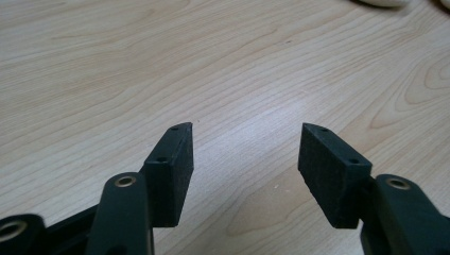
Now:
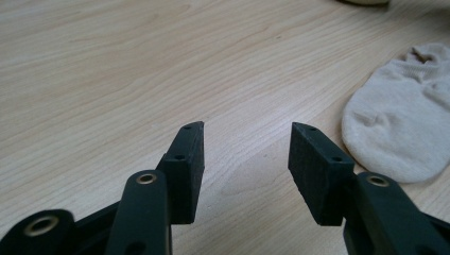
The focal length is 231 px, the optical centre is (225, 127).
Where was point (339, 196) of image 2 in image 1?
on the gripper
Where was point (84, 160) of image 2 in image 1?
[65, 188]
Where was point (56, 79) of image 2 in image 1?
[35, 84]
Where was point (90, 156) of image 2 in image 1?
[73, 183]
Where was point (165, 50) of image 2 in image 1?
[161, 53]
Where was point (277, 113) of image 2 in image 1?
[289, 133]
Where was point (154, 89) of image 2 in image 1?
[149, 100]
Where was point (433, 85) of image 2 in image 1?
out of view
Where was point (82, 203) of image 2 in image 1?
hidden
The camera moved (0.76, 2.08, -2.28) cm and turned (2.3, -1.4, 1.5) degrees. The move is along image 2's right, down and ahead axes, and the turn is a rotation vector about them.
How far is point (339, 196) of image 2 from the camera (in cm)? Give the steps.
Match in image 1: it moves with the camera, so can't triangulate
Estimated depth: about 7.4 cm
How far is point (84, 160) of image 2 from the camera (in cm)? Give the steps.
Match in image 1: (65, 188)
Lens distortion: small
Corrected for the turn = (65, 188) rotated by (-2.3, 1.4, -1.5) degrees = (73, 201)
Disparity in y = 201 - 160 = 41 px
Pixels from centre = 201 - 127 = 74 px
Depth = (focal length * move down - pixels from centre * move ahead) / disparity = (231 * 2.08 - 74 * (-2.28)) / 41 = (480.48 - (-168.72)) / 41 = 649.2 / 41 = 15.8 cm
